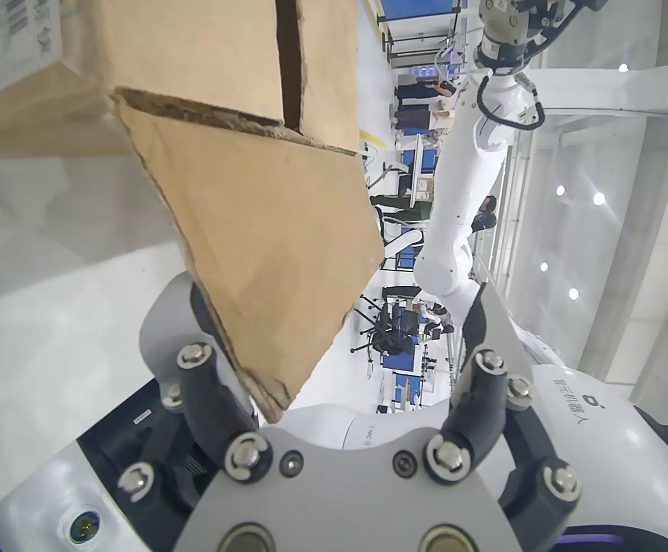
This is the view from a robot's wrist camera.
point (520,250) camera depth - 19.2 ft.
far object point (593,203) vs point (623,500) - Point (593,203).
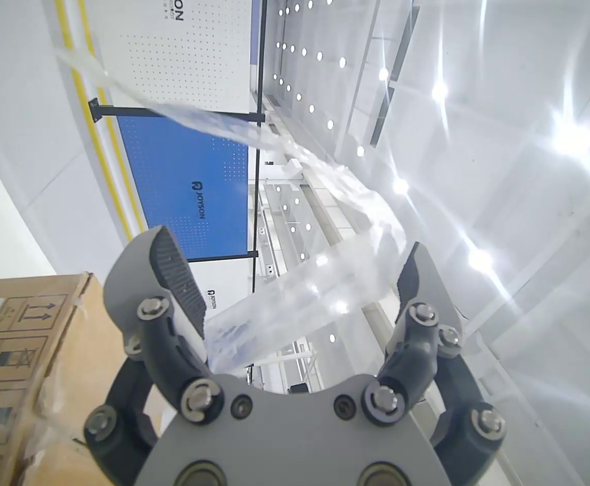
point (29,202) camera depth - 3.4 ft.
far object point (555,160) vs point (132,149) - Point (555,160).
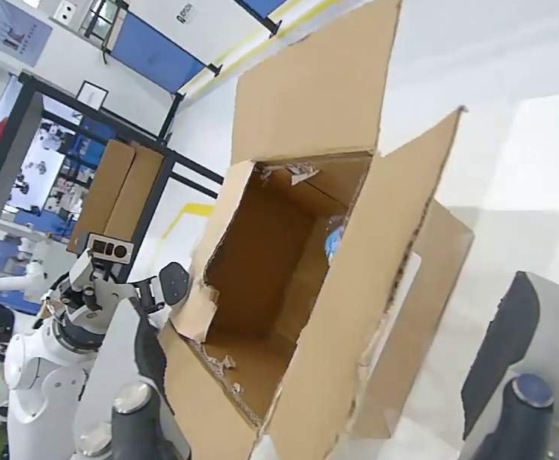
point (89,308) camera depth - 1.5 ft.
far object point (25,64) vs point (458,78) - Point (25,64).
